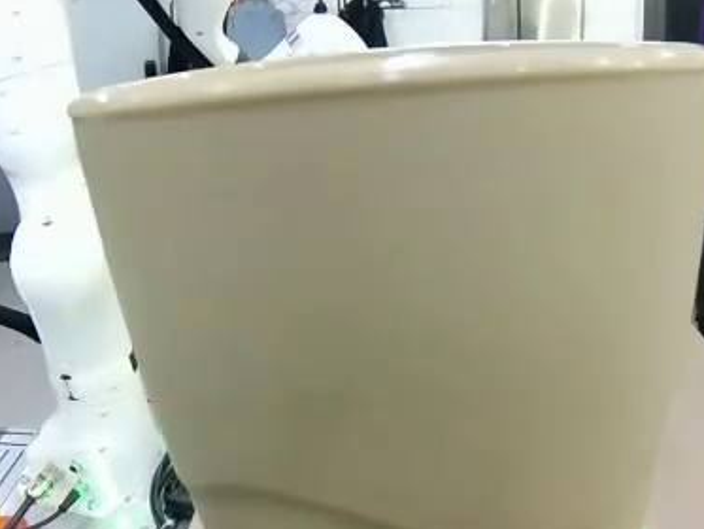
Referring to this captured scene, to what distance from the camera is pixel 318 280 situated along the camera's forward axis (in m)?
0.06

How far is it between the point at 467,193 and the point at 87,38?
4159mm

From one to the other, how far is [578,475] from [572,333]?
19 millimetres

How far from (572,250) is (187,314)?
0.124 ft

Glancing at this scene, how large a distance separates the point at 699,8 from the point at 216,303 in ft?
15.05

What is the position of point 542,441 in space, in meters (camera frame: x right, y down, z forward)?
(0.020, 0.018, 0.067)

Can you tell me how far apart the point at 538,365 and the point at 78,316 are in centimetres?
69.8

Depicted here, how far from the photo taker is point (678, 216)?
64 millimetres

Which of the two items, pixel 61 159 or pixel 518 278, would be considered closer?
pixel 518 278

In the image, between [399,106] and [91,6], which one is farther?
[91,6]

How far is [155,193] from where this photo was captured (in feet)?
0.21

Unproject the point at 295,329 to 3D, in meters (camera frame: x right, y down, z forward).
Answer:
(-0.005, 0.006, 0.064)

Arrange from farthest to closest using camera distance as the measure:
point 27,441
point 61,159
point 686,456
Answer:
point 27,441 > point 61,159 > point 686,456

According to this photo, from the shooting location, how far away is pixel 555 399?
2.57 inches

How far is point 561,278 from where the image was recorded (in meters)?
0.06

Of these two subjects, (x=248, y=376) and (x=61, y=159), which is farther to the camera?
(x=61, y=159)

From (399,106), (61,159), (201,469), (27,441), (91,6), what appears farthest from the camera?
(91,6)

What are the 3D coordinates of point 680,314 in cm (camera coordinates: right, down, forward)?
(3.7, 0.5, 7.1)

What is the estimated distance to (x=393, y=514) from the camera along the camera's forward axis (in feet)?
0.23

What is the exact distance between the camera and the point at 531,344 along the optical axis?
0.205ft

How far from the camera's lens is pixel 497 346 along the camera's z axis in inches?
2.44

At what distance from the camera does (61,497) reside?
759mm
